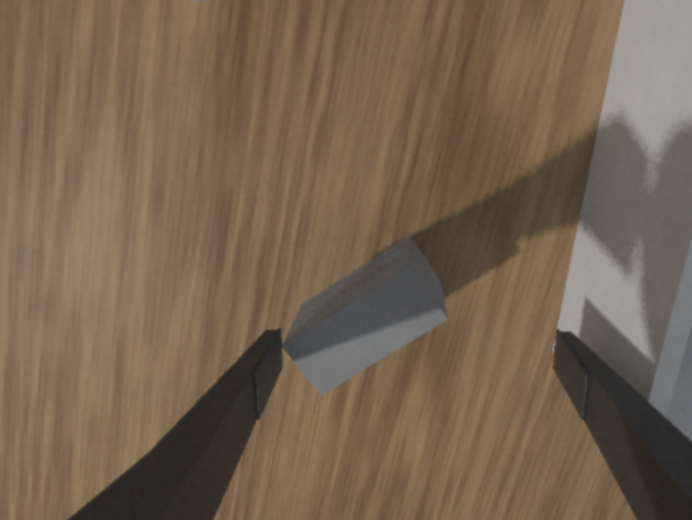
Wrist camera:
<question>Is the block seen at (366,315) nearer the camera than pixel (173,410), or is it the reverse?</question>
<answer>the block seen at (366,315)</answer>
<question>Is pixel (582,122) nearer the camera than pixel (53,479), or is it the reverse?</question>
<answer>pixel (582,122)</answer>
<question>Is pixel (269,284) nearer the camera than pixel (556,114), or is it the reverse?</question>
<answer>pixel (556,114)</answer>
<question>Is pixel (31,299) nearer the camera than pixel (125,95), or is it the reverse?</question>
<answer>pixel (125,95)</answer>
